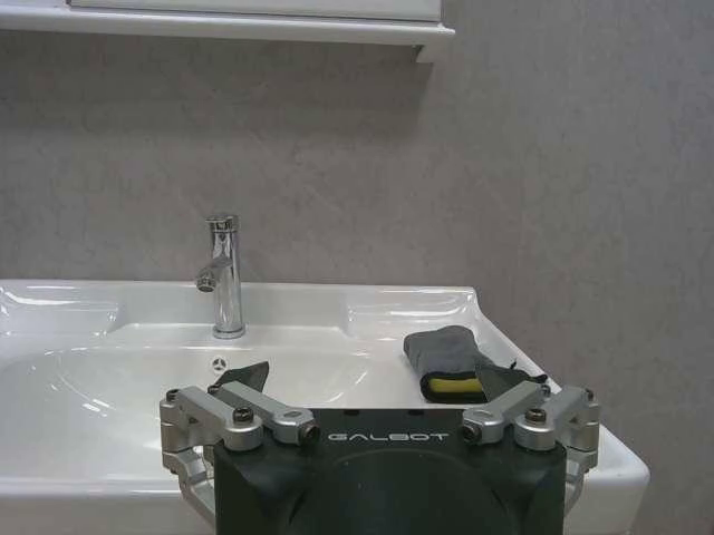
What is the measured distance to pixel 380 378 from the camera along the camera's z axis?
0.587 metres

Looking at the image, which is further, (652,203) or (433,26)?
(652,203)

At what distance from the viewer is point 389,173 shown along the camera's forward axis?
2.373ft

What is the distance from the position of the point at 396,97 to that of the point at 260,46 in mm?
227

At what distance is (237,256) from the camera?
2.176 ft

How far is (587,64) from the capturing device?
0.701 meters

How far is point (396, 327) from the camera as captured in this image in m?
0.705

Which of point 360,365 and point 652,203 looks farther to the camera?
point 652,203

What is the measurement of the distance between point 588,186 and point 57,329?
35.37 inches

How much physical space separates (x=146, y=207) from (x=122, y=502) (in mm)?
530

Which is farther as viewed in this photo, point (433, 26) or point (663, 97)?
point (663, 97)

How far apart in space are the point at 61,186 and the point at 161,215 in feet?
0.541

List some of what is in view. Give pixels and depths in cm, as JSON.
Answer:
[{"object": "towel", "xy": [452, 360], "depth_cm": 50.9}]

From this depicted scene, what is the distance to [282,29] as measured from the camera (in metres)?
0.575

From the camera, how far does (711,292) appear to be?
0.781 metres

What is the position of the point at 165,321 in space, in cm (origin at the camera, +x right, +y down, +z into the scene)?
(-30.7, 8.4, 72.5)

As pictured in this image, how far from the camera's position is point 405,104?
0.703 metres

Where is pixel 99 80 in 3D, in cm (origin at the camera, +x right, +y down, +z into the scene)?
(-39.3, -30.0, 68.0)
